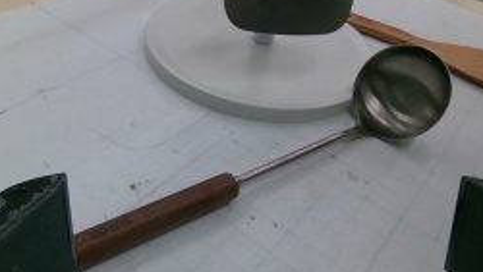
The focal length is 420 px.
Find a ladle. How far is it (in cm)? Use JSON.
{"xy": [400, 93], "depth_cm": 30.4}
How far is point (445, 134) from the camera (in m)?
0.331
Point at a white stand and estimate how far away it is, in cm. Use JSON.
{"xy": [283, 80], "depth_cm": 33.9}
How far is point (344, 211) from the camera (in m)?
0.263
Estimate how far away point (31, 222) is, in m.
0.074
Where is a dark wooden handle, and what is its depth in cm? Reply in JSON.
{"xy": [128, 230], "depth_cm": 21.9}
